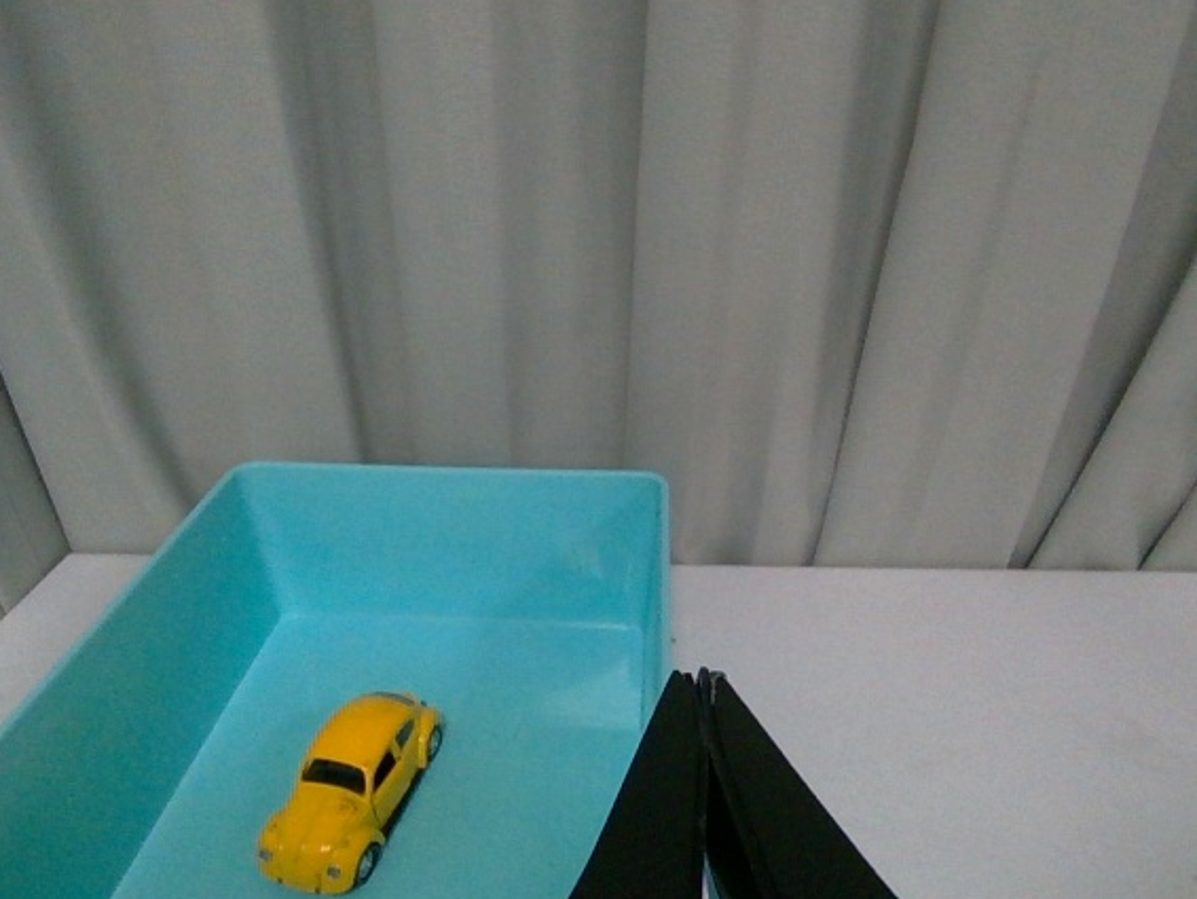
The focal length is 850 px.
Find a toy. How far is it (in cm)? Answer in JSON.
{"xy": [320, 845], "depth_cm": 33.0}
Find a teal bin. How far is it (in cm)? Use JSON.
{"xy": [500, 593], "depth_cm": 49.4}
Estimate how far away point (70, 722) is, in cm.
32.6
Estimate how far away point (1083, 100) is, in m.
0.379
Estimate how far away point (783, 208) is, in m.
0.421
